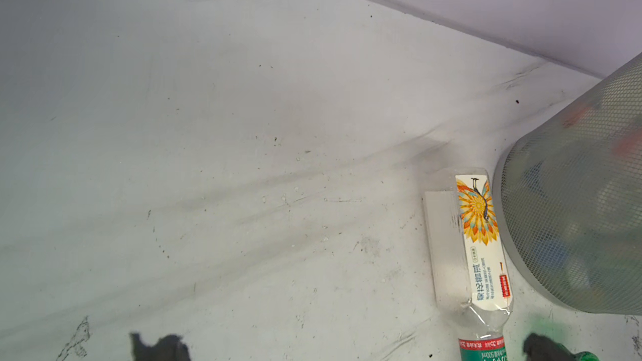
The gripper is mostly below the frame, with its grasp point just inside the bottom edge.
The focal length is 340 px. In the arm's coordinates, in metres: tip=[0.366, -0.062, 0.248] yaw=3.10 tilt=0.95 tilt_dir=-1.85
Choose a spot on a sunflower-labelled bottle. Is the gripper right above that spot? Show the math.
Sunflower-labelled bottle: at (470, 275)
Spot straight below the gripper: (277, 341)
Gap right in the image ≈ 0.156 m
Gap up in the image ≈ 0.049 m
Image right, in the arm's axes = (cos(yaw), sin(yaw)) = (cos(3.10), sin(3.10)) = (-0.999, 0.042)
Image up, in the arm's axes = (-sin(yaw), cos(yaw)) = (-0.042, -0.999)
Move = gap right × image right + gap up × image up = 0.156 × (-0.999, 0.042) + 0.049 × (-0.042, -0.999) = (-0.158, -0.042) m
Goal = tip + move = (0.366, -0.062) + (-0.158, -0.042) = (0.208, -0.104) m
Distance to move = √((-0.158)² + (-0.042)²) = 0.163 m
Lined up (within 0.02 m)? 0.163 ≥ 0.02, so no
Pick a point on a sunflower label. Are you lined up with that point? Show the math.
Sunflower label: at (477, 212)
Spot straight below the gripper: (277, 341)
Gap right in the image ≈ 0.167 m
Gap up in the image ≈ 0.101 m
Image right, in the arm's axes = (cos(yaw), sin(yaw)) = (cos(3.10), sin(3.10)) = (-0.999, 0.042)
Image up, in the arm's axes = (-sin(yaw), cos(yaw)) = (-0.042, -0.999)
Move = gap right × image right + gap up × image up = 0.167 × (-0.999, 0.042) + 0.101 × (-0.042, -0.999) = (-0.171, -0.094) m
Goal = tip + move = (0.366, -0.062) + (-0.171, -0.094) = (0.195, -0.156) m
Distance to move = √((-0.171)² + (-0.094)²) = 0.195 m
Lined up (within 0.02 m)? 0.195 ≥ 0.02, so no
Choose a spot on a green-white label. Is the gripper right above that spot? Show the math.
Green-white label: at (484, 353)
Spot straight below the gripper: (277, 341)
Gap right in the image ≈ 0.174 m
Gap up in the image ≈ -0.010 m
Image right, in the arm's axes = (cos(yaw), sin(yaw)) = (cos(3.10), sin(3.10)) = (-0.999, 0.042)
Image up, in the arm's axes = (-sin(yaw), cos(yaw)) = (-0.042, -0.999)
Move = gap right × image right + gap up × image up = 0.174 × (-0.999, 0.042) + (-0.010) × (-0.042, -0.999) = (-0.173, 0.017) m
Goal = tip + move = (0.366, -0.062) + (-0.173, 0.017) = (0.193, -0.045) m
Distance to move = √((-0.173)² + 0.017²) = 0.174 m
Lined up (within 0.02 m)? 0.174 ≥ 0.02, so no
